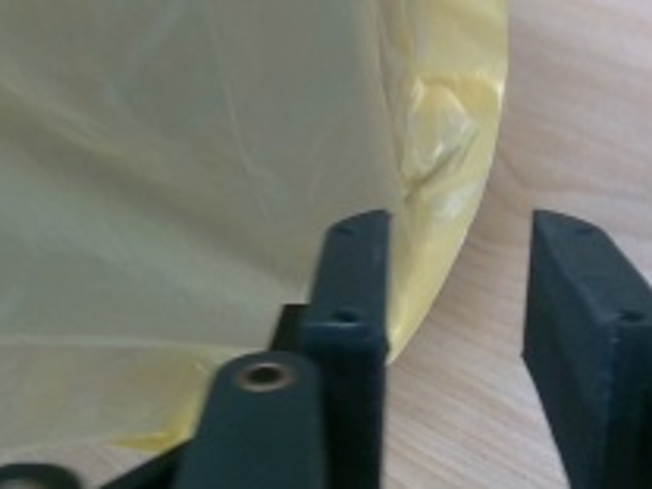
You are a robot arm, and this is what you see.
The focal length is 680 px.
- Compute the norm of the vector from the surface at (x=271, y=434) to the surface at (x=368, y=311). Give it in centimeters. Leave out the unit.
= 2.1
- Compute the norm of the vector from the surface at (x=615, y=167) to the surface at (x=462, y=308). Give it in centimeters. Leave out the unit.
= 7.4
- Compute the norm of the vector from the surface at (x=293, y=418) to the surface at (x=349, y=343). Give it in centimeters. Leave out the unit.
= 1.3
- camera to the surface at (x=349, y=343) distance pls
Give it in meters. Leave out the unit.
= 0.076
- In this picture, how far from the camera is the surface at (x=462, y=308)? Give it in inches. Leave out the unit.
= 9.1
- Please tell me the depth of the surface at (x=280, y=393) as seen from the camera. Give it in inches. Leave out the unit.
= 2.7
